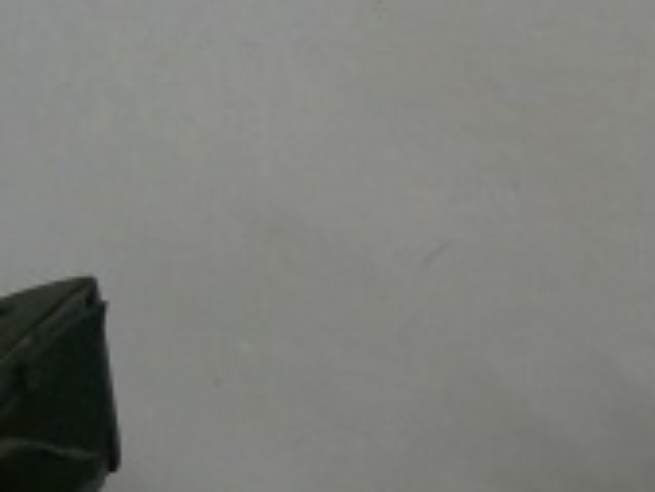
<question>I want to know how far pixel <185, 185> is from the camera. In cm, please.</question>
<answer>16.3</answer>
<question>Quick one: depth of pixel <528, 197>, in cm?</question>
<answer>15.0</answer>
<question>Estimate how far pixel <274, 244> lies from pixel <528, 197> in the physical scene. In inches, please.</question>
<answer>1.8</answer>
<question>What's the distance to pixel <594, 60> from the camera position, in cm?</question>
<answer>15.9</answer>
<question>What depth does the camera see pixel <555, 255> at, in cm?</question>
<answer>14.5</answer>
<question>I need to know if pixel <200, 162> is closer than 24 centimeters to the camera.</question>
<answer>yep</answer>
